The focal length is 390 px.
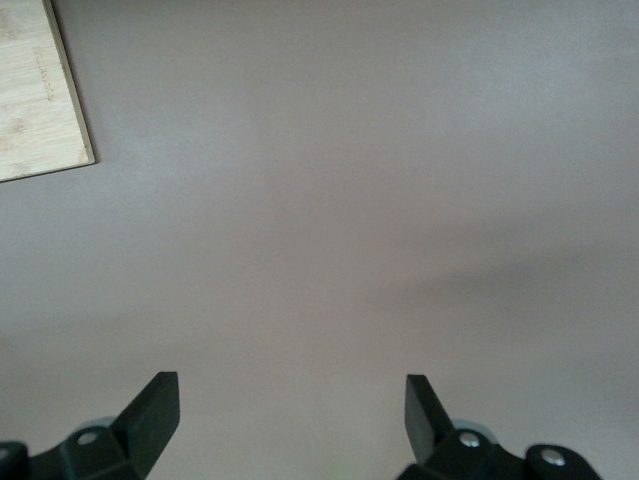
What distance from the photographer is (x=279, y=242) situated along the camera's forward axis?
565 millimetres

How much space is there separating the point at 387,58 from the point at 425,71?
5.5cm

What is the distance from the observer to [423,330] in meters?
0.59

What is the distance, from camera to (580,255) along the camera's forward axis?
0.57 m

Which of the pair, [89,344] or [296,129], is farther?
[89,344]

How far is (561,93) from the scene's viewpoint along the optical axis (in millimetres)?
529

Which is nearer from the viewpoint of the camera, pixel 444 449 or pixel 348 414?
pixel 444 449

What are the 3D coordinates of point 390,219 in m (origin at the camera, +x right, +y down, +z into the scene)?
(0.100, -0.032, 0.559)

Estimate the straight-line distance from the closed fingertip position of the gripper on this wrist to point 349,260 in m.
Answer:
0.41

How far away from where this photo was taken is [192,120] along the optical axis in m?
0.54

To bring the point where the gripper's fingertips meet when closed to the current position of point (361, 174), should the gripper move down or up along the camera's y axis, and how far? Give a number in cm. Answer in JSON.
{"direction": "up", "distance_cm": 15.5}

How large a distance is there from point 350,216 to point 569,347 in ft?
1.30

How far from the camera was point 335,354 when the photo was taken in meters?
0.59

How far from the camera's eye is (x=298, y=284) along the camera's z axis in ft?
1.89

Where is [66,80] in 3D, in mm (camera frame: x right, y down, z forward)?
(-341, -215, 511)

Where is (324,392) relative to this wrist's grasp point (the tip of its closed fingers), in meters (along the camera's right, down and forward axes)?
(0.016, 0.177, 0.442)

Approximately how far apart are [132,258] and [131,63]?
0.893ft

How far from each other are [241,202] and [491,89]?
38.3 centimetres

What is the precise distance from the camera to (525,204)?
555 millimetres

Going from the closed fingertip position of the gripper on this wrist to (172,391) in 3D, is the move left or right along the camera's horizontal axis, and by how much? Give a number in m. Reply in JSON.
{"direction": "left", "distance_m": 0.046}

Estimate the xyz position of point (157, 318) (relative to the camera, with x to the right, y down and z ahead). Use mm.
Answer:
(-250, 117, 585)

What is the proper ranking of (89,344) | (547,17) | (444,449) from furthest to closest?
(89,344)
(547,17)
(444,449)

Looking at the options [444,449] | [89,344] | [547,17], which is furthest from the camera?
[89,344]

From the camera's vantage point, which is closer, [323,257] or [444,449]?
[444,449]

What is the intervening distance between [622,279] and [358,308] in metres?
0.40

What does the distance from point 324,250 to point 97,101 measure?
379mm

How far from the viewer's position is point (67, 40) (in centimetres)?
51.6
